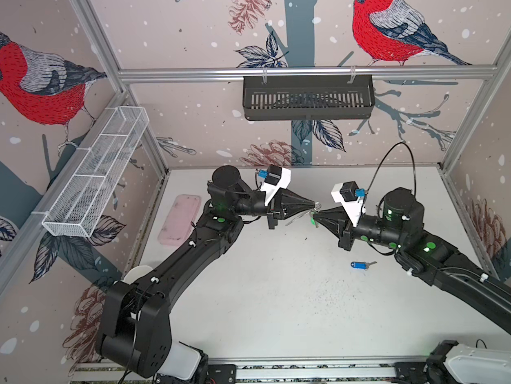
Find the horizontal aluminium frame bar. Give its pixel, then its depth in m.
(462, 70), 0.954 m
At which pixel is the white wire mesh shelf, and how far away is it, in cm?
(98, 174), 80.4 cm
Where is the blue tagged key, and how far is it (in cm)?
(363, 266), 95.0 cm
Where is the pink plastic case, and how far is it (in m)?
(178, 222), 1.070 m
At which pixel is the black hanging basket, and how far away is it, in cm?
(310, 97), 108.8 cm
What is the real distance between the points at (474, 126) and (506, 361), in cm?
84.8
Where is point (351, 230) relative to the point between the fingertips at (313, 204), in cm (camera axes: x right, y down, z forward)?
7.4, 5.0, -6.0
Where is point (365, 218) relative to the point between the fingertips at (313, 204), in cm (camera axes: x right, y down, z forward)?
10.6, 2.7, -4.4
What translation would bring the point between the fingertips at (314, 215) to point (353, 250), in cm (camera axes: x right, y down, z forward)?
8.2, 7.4, -4.1
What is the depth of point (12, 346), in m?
0.611
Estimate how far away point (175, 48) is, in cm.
92.5
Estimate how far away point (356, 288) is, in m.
0.904
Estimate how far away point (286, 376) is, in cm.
76.5
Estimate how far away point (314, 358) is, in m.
0.800
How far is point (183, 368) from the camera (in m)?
0.608
